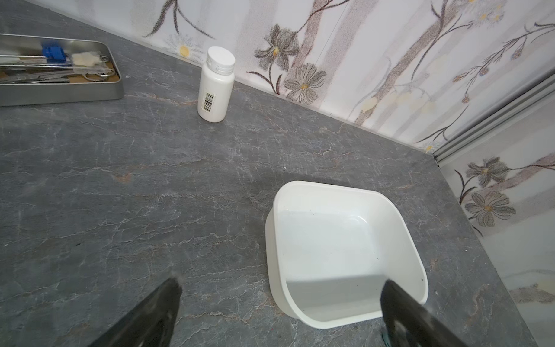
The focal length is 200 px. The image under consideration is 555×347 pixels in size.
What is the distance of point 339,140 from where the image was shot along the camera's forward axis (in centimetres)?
50.3

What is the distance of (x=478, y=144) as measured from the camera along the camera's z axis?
0.66 m

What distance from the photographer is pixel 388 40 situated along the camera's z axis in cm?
45.0

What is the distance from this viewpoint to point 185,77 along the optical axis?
1.278 feet

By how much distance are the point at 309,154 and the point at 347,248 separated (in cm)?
18.5

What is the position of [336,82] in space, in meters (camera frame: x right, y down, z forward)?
(0.150, -0.217, 0.517)

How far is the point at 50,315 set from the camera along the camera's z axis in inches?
6.98

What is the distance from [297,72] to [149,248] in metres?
0.45

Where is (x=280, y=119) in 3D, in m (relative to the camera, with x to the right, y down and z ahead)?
(0.006, -0.111, 0.445)

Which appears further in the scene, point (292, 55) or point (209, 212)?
point (292, 55)

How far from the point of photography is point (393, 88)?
54.4 cm

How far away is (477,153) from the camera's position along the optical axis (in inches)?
25.89

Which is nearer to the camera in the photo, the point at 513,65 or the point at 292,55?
the point at 292,55

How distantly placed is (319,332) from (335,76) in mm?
491

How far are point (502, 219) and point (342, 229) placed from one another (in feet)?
1.89

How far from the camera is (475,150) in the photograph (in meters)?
0.66

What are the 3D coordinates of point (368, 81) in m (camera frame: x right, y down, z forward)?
(0.234, -0.222, 0.523)

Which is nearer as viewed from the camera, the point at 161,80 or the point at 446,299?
the point at 161,80

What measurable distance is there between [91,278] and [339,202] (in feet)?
1.08

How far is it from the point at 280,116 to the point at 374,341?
400 mm

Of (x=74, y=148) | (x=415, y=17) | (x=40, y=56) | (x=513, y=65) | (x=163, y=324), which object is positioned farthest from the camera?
(x=513, y=65)

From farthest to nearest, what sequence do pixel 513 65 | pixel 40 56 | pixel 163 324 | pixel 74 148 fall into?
pixel 513 65 → pixel 40 56 → pixel 74 148 → pixel 163 324

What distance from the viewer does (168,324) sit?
89mm
